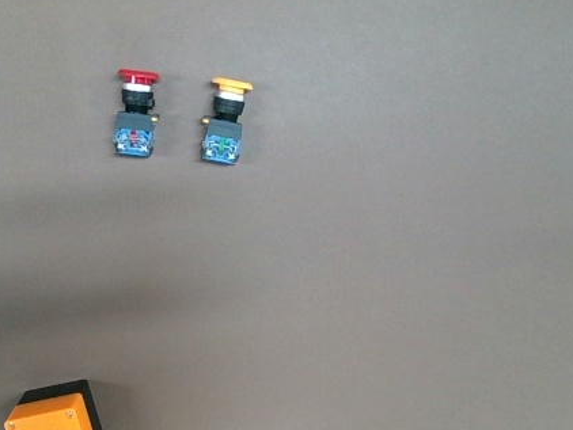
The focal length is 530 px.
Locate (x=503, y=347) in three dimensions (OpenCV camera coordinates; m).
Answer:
(0.246, 0.153, 0.613)

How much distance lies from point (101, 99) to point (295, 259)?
25.2 centimetres

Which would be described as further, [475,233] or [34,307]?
[475,233]

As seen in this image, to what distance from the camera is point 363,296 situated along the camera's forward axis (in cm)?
57.6

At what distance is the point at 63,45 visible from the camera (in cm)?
48.8

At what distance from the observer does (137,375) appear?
0.552 metres

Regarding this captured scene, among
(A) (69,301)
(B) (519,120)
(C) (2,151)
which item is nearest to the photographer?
(C) (2,151)

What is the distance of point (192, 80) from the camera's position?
1.678 feet

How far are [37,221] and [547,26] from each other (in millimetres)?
543

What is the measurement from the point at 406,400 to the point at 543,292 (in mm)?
195

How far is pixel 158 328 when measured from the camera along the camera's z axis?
547 millimetres

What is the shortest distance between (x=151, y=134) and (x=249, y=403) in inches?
12.31

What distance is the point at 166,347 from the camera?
1.809 ft

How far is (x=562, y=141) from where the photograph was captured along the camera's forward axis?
1.905ft

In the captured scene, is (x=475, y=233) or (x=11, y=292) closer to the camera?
(x=11, y=292)

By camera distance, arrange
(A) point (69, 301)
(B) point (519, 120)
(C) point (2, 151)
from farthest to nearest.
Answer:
(B) point (519, 120)
(A) point (69, 301)
(C) point (2, 151)

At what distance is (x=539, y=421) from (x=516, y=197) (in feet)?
0.910

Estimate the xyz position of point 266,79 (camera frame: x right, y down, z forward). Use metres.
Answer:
(-0.020, -0.131, 0.523)

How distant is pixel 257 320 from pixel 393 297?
150mm

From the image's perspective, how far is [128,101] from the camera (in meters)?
0.483

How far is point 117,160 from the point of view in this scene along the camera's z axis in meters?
0.512

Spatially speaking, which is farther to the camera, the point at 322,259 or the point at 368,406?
the point at 368,406

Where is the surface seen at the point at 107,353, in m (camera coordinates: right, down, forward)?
(-0.193, 0.149, 0.542)
